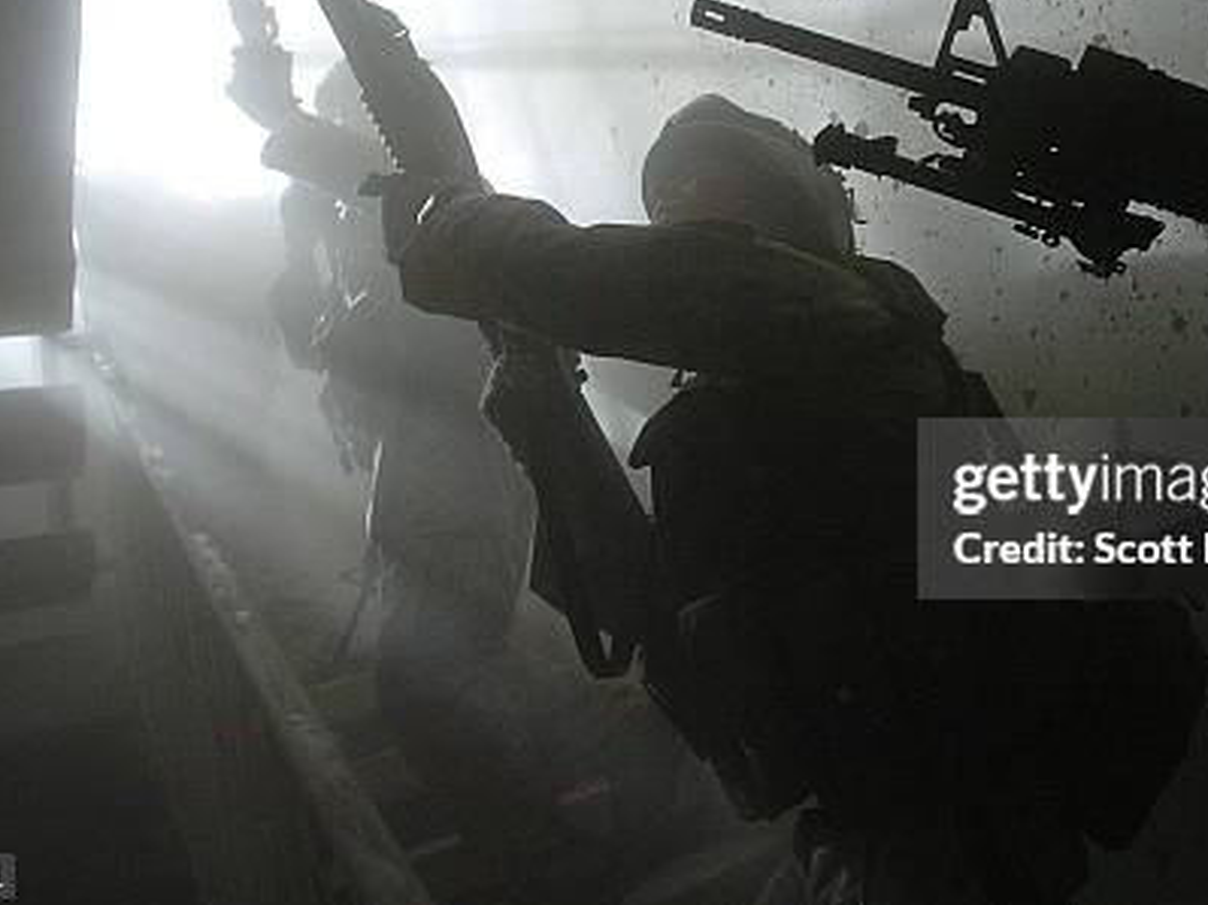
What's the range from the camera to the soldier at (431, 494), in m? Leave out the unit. 2.190
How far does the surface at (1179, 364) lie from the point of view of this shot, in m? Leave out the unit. 1.393
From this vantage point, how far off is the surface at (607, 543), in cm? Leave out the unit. 138.2
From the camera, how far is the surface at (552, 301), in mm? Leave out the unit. 1128
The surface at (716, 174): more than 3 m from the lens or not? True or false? False.
